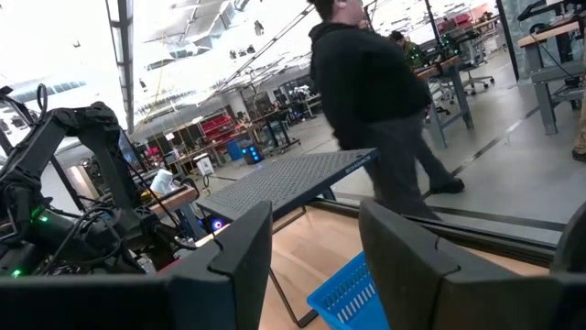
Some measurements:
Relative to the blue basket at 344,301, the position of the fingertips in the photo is higher.
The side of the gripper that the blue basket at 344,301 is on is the right.
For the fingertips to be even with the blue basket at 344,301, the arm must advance 17.7 cm.
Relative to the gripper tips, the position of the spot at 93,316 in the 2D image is lower.
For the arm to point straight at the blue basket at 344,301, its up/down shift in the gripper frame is 22.3 cm down.
